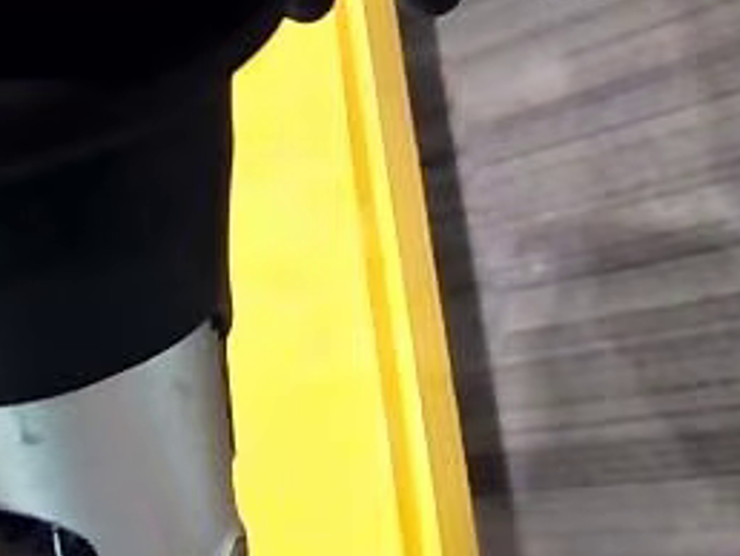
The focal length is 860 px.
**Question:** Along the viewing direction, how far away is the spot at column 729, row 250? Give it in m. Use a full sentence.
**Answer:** The z-distance from the camera to the spot at column 729, row 250 is 0.598 meters.

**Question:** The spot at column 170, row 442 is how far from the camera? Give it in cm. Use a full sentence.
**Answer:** The camera is separated from the spot at column 170, row 442 by 6.8 centimeters.

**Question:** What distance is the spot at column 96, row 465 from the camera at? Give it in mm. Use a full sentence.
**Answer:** Along the camera's viewing axis, the spot at column 96, row 465 is 65 millimeters out.

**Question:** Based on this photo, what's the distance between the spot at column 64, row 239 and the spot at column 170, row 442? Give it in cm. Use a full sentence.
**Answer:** The distance separating the spot at column 64, row 239 and the spot at column 170, row 442 is roughly 2.1 centimeters.

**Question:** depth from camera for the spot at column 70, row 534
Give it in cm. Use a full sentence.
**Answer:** The spot at column 70, row 534 appears at a camera distance of 6.7 centimeters.

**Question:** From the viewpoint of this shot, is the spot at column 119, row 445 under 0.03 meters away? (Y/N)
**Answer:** N

